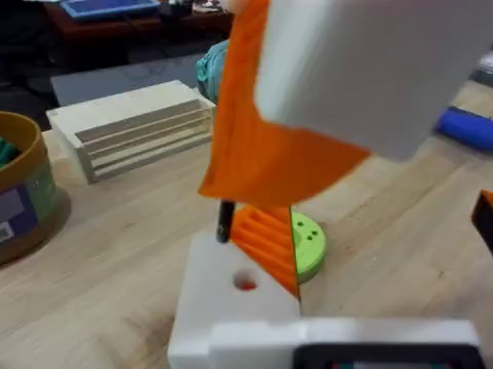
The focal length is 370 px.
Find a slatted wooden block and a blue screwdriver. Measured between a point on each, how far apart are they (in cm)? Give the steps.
Slatted wooden block: at (122, 129), depth ≈ 47.6 cm
Blue screwdriver: at (466, 127), depth ≈ 55.2 cm
Difference across the image ≈ 47.2 cm
Depth difference = 55.2 - 47.6 = 7.6 cm
Straight-line distance = √(difference across the image² + depth difference²) = √(47.2² + 7.6²) = 47.8 cm
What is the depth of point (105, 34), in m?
1.258
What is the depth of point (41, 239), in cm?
36.7
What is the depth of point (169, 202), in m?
0.432
